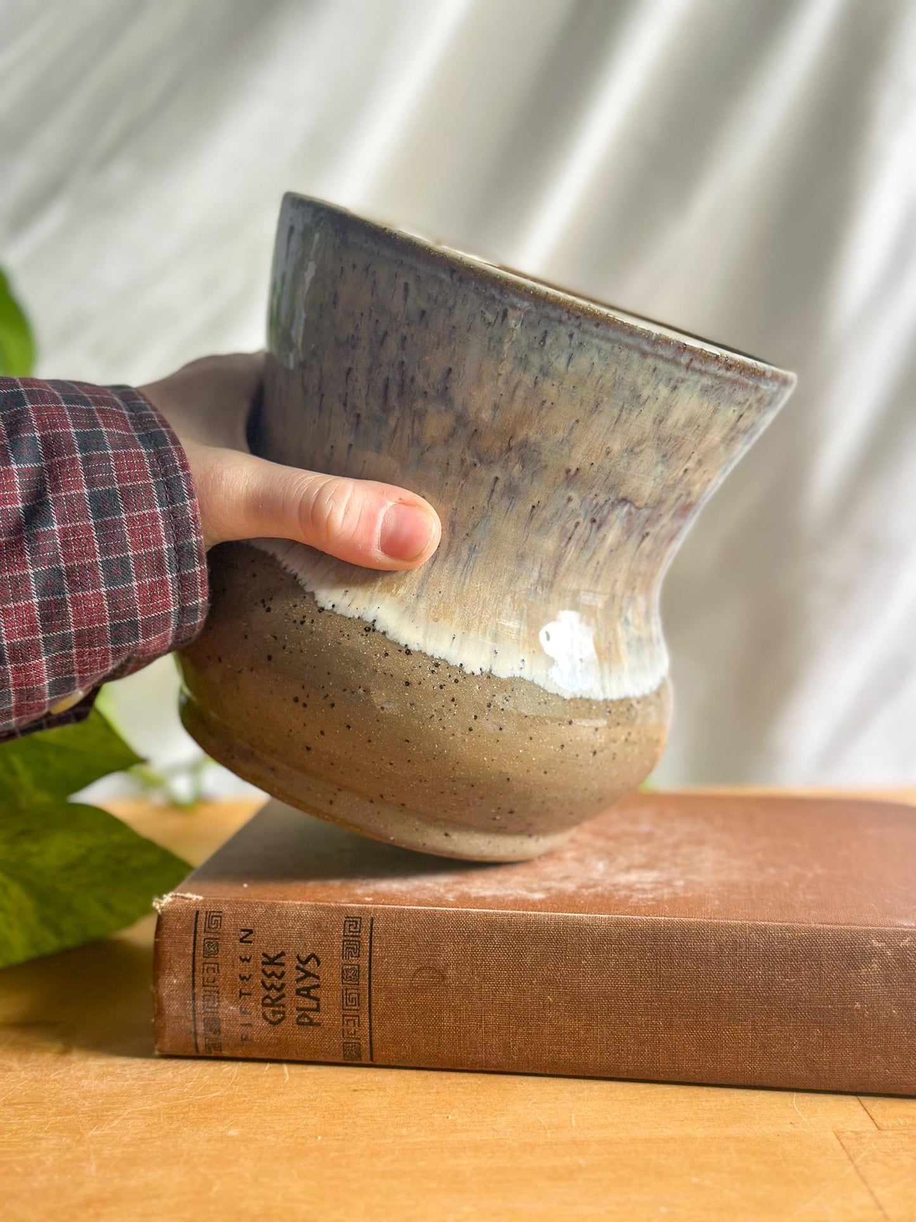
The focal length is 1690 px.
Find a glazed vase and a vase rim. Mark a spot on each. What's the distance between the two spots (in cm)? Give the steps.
Glazed vase: at (513, 561), depth ≈ 47.0 cm
Vase rim: at (563, 297), depth ≈ 43.2 cm
Difference in the image plane ≈ 6.7 cm
Depth difference = 47.0 - 43.2 = 3.8 cm
Straight-line distance = √(difference in the image plane² + depth difference²) = √(6.7² + 3.8²) = 7.7 cm
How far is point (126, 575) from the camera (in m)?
0.447
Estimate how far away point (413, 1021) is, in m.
0.463
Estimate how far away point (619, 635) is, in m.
0.495
